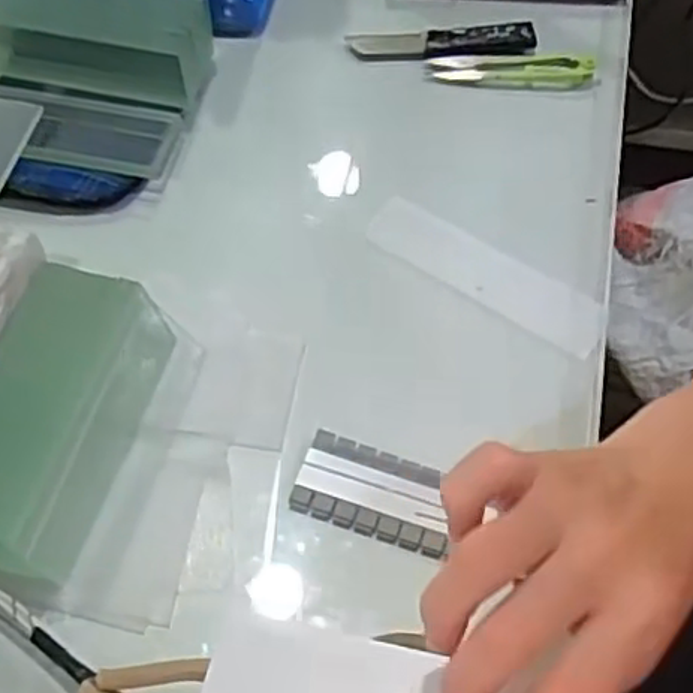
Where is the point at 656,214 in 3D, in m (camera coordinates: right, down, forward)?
(0.364, -0.153, 1.075)

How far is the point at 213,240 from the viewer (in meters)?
0.510

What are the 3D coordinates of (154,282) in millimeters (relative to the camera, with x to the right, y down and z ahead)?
(-105, -35, 489)

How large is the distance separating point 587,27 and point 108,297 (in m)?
0.381

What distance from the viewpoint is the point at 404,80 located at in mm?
583

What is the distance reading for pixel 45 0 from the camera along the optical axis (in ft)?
1.773

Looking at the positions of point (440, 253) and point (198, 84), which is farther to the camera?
point (198, 84)

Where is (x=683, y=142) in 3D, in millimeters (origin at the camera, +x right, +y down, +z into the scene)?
(578, -347, 1582)

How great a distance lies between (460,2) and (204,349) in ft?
1.068

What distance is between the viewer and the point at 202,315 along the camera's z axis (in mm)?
475

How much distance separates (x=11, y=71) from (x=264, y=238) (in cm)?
19.9

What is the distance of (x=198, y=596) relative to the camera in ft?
1.276

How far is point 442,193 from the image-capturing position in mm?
527

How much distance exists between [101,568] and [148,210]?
0.706 feet

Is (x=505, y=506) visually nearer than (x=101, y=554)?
Yes

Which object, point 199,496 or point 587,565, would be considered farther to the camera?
point 199,496

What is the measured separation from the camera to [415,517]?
0.409 meters

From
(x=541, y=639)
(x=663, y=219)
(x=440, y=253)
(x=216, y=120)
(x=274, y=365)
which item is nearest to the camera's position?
(x=541, y=639)

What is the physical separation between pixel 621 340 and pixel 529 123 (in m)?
0.369

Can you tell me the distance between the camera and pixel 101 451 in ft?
1.393

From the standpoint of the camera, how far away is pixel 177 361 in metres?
0.447

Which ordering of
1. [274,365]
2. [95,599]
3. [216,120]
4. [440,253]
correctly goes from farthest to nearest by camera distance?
[216,120], [440,253], [274,365], [95,599]

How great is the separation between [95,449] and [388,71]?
0.315 m
